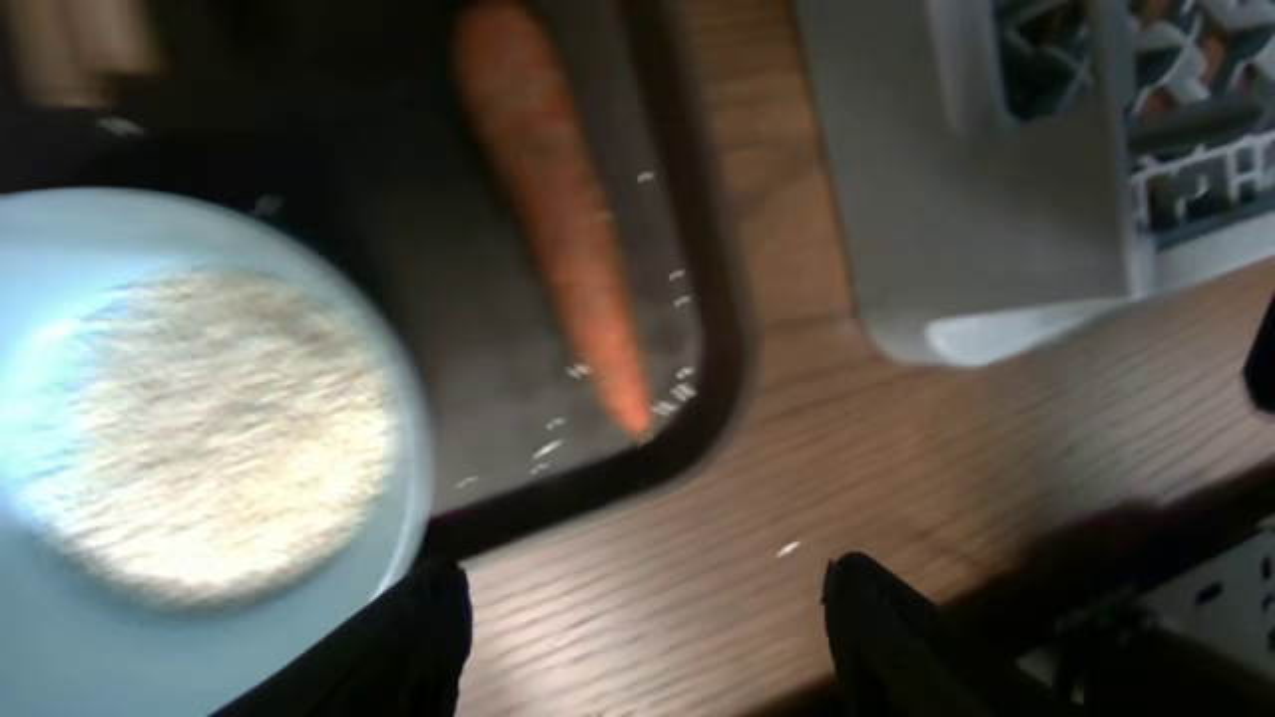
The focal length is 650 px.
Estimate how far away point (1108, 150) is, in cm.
14.2
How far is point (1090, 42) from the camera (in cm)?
14.0
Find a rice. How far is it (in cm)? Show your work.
Position in the image: (210, 486)
Edges: (164, 603), (272, 280)
Apparent size = √((272 - 164)² + (603 - 280)²) = 341 px
Real size ≈ 9.1 cm
Distance = focal length · real size / apparent size = 650 · 9.1 / 341 = 17.3 cm
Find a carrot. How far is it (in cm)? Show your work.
Position in the image: (514, 90)
Edges: (528, 232), (606, 203)
Apparent size = √((606 - 528)² + (232 - 203)²) = 83 px
Real size ≈ 2.4 cm
Distance = focal length · real size / apparent size = 650 · 2.4 / 83 = 18.8 cm
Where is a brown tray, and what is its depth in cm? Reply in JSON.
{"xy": [299, 118], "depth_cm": 17.9}
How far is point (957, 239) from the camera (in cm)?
18.9
